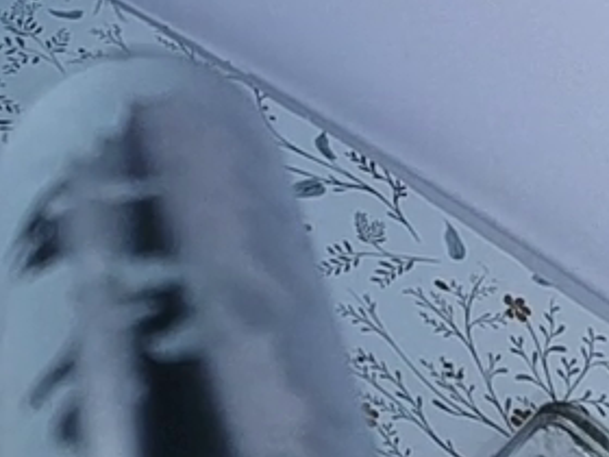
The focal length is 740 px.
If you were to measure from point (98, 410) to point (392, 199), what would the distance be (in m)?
0.40

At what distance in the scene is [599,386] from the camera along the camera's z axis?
1.328 ft

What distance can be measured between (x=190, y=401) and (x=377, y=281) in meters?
0.34

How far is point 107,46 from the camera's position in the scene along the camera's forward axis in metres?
0.52

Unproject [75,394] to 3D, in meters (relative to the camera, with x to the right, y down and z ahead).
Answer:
(-0.027, 0.021, 0.086)

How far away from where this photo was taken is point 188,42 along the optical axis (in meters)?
0.56

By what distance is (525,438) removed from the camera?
0.37m

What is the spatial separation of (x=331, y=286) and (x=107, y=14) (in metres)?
0.29

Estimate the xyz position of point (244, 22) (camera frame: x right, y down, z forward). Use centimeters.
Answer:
(-4.2, -15.0, 52.8)

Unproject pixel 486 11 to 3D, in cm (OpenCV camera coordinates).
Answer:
(11.1, -12.5, 42.0)

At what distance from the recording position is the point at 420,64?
466 millimetres

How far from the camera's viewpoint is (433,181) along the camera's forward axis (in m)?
0.51

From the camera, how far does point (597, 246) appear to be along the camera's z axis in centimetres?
46.1

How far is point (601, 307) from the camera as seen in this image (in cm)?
46.3

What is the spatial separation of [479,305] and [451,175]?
108 millimetres

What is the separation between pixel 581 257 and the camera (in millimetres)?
471

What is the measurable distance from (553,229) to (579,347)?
3.40 inches
